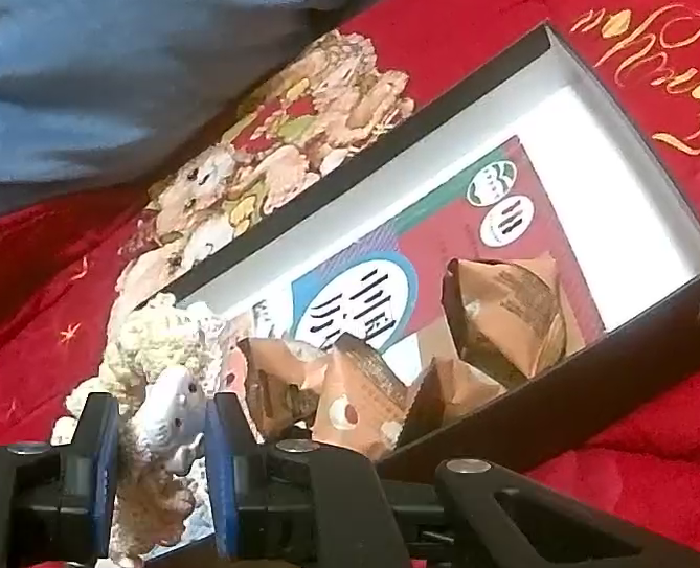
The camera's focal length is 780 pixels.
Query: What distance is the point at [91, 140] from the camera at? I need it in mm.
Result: 688 mm
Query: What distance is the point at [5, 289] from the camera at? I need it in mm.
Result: 713 mm
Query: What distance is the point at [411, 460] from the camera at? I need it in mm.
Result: 275 mm
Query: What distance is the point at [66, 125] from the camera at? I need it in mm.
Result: 679 mm
